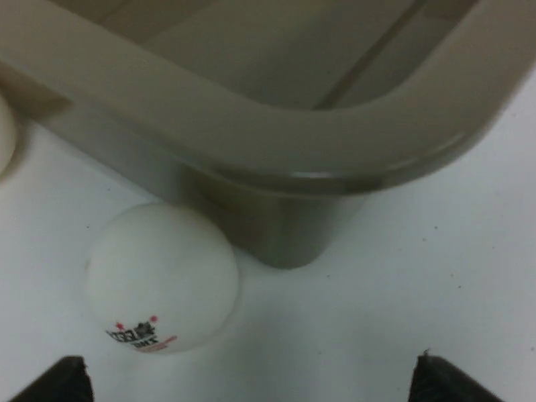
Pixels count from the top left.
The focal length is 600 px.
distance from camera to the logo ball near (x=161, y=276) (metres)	0.148
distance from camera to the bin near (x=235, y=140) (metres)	0.097
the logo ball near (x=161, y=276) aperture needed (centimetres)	4.0
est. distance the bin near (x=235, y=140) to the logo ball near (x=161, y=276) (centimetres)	5.9
